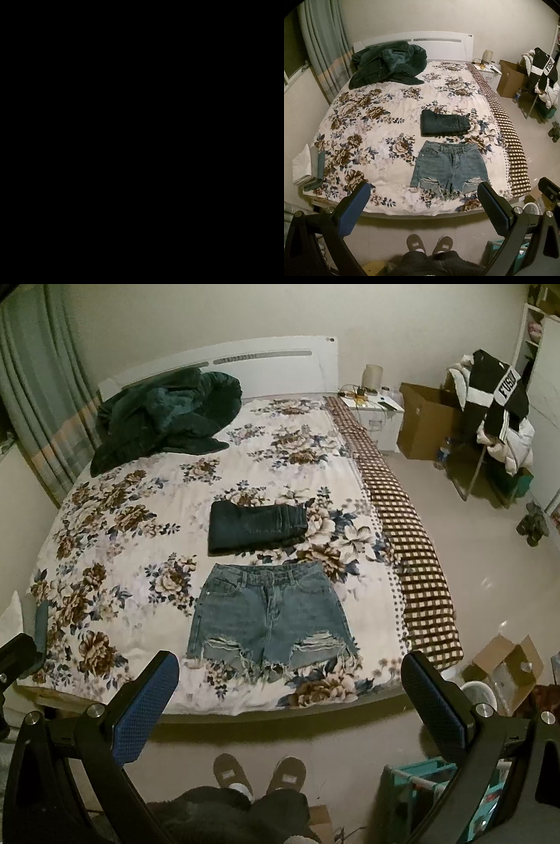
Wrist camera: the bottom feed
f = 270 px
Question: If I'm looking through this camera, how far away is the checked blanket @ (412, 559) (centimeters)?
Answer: It's 80.6 centimeters away.

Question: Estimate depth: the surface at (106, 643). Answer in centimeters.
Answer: Roughly 71.1 centimeters.

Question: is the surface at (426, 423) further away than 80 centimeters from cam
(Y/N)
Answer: Y.

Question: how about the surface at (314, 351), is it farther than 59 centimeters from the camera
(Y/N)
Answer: Y.

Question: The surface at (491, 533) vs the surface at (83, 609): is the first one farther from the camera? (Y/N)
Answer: Y.

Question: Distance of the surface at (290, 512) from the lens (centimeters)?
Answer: 89.3 centimeters.

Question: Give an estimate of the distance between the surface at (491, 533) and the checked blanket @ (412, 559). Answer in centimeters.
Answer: Roughly 131.4 centimeters in a straight line.

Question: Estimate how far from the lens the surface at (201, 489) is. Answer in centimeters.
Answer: Maybe 106.3 centimeters.

